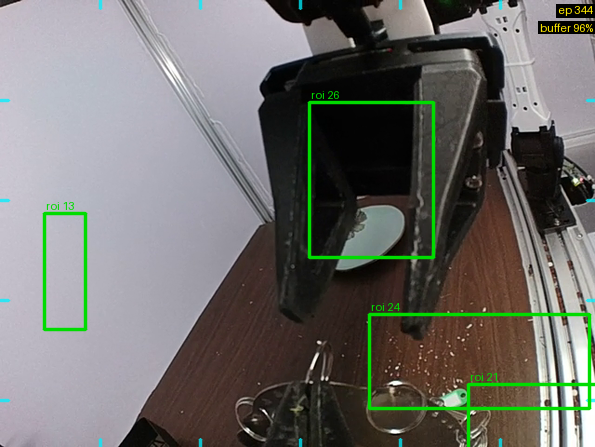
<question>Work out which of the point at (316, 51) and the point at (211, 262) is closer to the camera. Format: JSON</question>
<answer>{"estimate": "point at (316, 51)"}</answer>
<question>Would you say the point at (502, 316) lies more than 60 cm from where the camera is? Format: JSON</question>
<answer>{"estimate": false}</answer>
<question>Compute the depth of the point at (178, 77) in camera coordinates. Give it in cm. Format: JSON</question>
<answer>{"estimate_cm": 78.1}</answer>
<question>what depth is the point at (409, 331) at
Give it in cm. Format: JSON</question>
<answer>{"estimate_cm": 7.5}</answer>
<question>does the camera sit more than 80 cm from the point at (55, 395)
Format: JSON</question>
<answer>{"estimate": false}</answer>
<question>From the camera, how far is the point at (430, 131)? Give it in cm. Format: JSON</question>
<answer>{"estimate_cm": 8.0}</answer>
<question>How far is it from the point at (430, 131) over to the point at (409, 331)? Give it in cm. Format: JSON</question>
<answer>{"estimate_cm": 5.5}</answer>
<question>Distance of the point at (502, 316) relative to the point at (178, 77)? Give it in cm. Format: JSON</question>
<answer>{"estimate_cm": 94.6}</answer>
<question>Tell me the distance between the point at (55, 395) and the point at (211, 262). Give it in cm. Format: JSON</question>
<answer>{"estimate_cm": 51.7}</answer>
